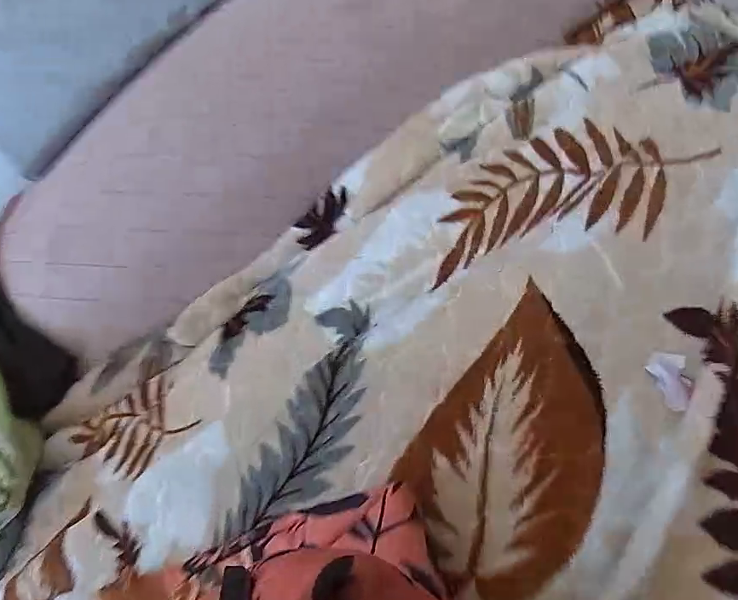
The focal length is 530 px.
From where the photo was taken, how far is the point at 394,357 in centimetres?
29.9

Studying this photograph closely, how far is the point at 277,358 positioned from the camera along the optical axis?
1.160 ft

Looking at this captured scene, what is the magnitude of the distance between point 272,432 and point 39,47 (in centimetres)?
46.3

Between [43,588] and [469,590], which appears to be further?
[43,588]

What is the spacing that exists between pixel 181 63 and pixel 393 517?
0.419 m

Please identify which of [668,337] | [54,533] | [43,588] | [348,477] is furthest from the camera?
[54,533]

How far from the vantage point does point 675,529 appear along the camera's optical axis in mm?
171

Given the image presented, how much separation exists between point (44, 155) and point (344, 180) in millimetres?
338

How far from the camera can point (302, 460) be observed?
0.294 meters

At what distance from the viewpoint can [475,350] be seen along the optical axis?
0.920 ft

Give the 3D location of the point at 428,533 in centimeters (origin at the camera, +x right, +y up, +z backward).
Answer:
(3.1, -10.7, -22.8)

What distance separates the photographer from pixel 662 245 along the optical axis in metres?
0.251

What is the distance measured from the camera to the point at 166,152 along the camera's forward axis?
414 mm

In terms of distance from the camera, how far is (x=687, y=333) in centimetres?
21.9

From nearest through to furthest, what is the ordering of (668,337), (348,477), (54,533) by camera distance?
(668,337)
(348,477)
(54,533)

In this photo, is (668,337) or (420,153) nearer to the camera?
(668,337)

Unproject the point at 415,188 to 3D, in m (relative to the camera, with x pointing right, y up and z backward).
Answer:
(0.036, 0.083, -0.384)

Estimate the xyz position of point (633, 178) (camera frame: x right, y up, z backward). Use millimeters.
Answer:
(157, 80, -279)

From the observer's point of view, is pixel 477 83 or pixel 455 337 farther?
pixel 477 83

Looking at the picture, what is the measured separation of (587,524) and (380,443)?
0.397 ft

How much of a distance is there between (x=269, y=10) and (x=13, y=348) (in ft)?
1.331

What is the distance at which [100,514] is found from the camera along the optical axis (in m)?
0.334

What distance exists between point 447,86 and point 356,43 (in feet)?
0.258
